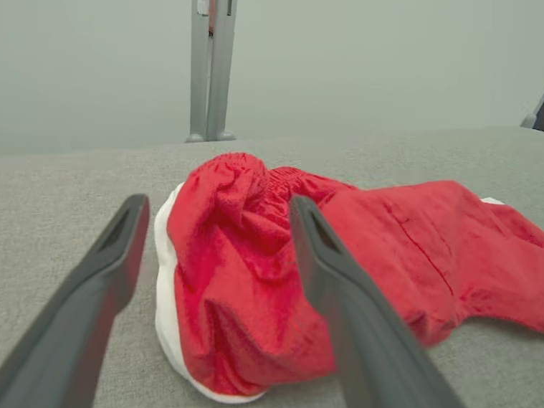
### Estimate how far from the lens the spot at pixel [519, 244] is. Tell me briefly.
The spot at pixel [519, 244] sits 11.4 inches from the camera.

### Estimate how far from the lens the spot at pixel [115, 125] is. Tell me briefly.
The spot at pixel [115, 125] sits 24.5 inches from the camera.

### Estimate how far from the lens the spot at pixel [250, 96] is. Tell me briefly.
The spot at pixel [250, 96] sits 28.0 inches from the camera.

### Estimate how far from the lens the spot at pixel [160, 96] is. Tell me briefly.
The spot at pixel [160, 96] sits 24.8 inches from the camera.

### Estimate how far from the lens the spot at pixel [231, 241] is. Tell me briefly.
The spot at pixel [231, 241] sits 7.4 inches from the camera.

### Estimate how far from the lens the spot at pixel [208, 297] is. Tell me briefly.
The spot at pixel [208, 297] sits 6.3 inches from the camera.

